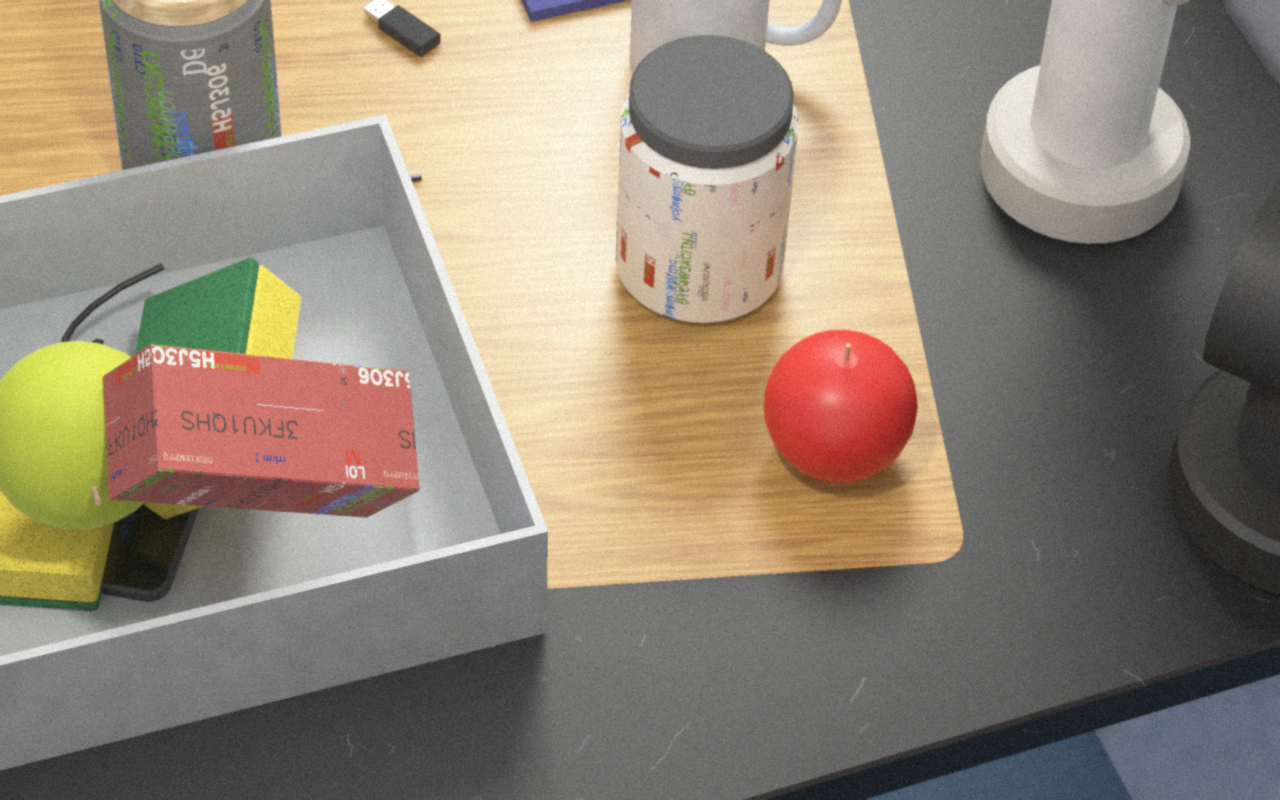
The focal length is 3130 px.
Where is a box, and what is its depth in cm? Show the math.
Position in the image: (258, 433)
Edge pixels: (105, 420), (414, 442)
Span in the image = √((414 - 105)² + (442 - 420)²) = 310 px
Physical span ≈ 13.2 cm
Depth = focal length × physical span / span in the image = 3130 × 13.2 / 310 = 133.3 cm
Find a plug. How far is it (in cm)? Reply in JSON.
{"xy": [403, 27], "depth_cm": 162.8}
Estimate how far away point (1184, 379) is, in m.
1.50
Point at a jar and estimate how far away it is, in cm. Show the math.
Position in the image: (705, 178)
Edge pixels: (701, 321), (712, 35)
Span in the image = √((712 - 701)² + (321 - 35)²) = 286 px
Physical span ≈ 13.8 cm
Depth = focal length × physical span / span in the image = 3130 × 13.8 / 286 = 151.0 cm
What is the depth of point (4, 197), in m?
1.45
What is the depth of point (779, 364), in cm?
143.6
